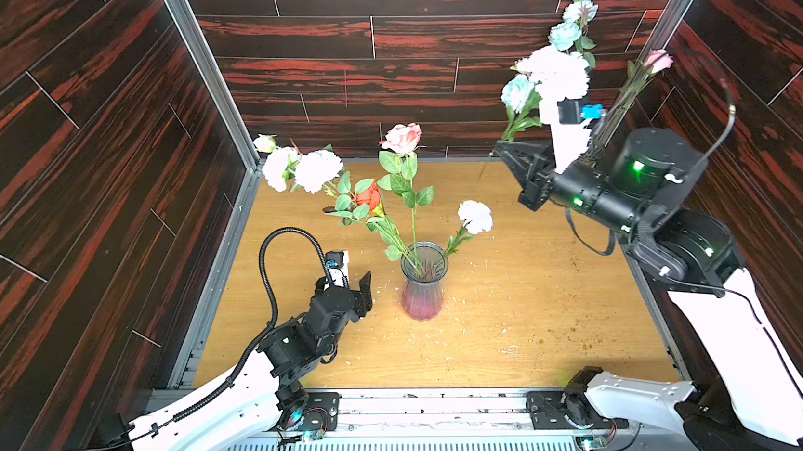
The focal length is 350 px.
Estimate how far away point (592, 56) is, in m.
0.829
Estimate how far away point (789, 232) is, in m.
0.611
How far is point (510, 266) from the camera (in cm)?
98.1
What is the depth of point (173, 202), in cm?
84.3
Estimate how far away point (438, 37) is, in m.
0.899
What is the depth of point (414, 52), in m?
0.938
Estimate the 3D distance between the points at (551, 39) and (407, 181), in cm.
50.9
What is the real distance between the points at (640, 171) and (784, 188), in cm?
50.4
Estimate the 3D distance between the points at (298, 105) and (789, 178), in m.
1.112
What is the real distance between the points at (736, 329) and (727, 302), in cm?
3.5
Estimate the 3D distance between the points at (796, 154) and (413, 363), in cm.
82.2
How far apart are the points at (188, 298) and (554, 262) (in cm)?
97.7
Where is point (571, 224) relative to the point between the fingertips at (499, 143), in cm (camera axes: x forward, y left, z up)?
-4.7, -8.4, -11.4
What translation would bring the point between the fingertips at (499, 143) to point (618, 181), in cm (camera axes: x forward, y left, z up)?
-13.8, -9.1, -6.1
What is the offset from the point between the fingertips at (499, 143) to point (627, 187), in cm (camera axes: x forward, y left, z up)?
-14.5, -9.7, -6.8
